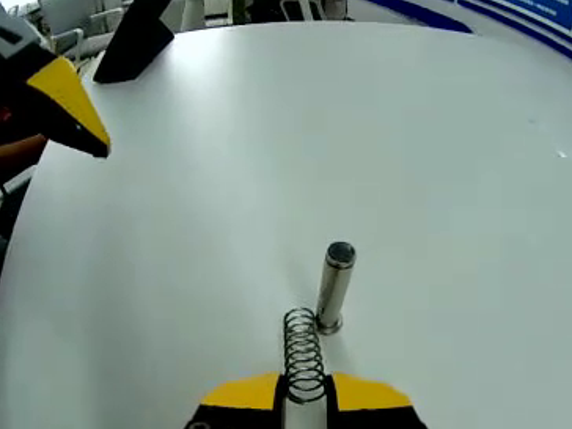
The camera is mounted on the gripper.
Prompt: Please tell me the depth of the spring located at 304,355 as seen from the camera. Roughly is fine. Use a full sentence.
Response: The camera sees the spring located at 304,355 at a depth of 0.15m.

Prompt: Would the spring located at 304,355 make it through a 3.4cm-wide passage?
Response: yep

